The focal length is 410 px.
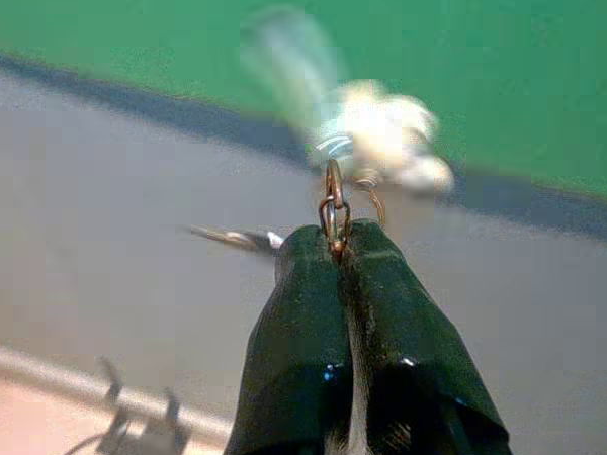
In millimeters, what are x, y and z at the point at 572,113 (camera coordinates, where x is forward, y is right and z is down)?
(202, 132, -56)

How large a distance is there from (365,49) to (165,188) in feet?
0.60

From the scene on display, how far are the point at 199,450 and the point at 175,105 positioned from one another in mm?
669

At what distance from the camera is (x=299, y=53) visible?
211 mm

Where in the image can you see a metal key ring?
(332, 199)

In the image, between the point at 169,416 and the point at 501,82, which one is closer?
the point at 501,82

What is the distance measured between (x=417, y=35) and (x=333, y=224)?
14.1 centimetres

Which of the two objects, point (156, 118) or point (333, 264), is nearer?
point (333, 264)

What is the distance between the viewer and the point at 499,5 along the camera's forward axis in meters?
0.18

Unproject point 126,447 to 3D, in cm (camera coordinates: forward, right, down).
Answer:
(72.4, -30.5, 38.0)

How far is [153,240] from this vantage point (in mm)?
362

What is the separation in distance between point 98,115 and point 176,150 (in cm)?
5.7

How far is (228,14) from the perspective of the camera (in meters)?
0.21

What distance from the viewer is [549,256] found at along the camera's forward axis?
0.27 metres

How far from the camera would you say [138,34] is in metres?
0.23

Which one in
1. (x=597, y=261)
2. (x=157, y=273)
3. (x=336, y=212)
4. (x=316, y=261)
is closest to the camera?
(x=316, y=261)

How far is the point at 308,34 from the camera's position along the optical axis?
0.671ft

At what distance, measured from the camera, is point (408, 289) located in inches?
2.73
